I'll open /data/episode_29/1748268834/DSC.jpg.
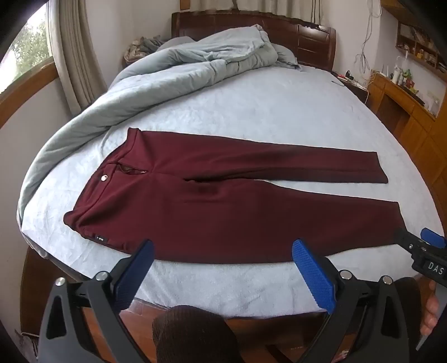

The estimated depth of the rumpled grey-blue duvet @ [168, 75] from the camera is 69.2 centimetres.
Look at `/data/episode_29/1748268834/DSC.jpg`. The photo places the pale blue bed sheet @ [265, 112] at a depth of 64.3 centimetres.
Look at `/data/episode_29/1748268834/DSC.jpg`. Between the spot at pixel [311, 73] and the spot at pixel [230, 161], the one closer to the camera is the spot at pixel [230, 161].
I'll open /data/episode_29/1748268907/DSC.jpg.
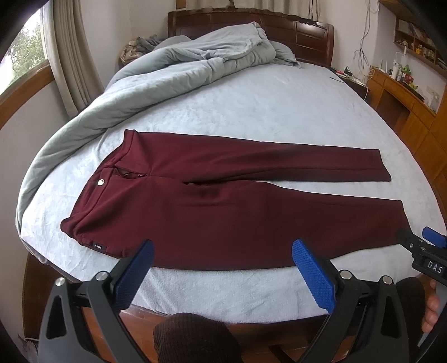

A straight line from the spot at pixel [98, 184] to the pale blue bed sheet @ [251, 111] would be 57.6 centimetres long.
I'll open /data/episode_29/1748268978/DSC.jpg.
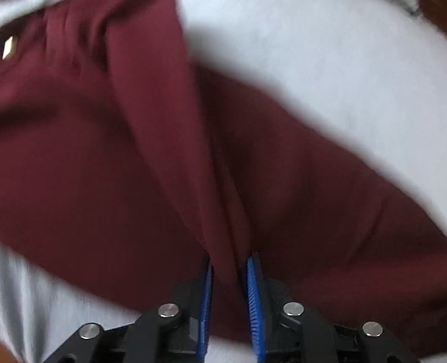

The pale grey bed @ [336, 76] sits 36.1 centimetres from the camera.
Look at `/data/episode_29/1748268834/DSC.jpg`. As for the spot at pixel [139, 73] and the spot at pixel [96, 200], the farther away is the spot at pixel [139, 73].
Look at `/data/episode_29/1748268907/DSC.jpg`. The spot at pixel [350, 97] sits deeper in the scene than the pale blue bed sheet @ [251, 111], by 17.3 centimetres.
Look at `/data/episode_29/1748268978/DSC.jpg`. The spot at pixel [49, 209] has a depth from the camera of 15.2 centimetres.
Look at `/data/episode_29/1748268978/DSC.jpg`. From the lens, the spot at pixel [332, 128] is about 28.6 centimetres away.
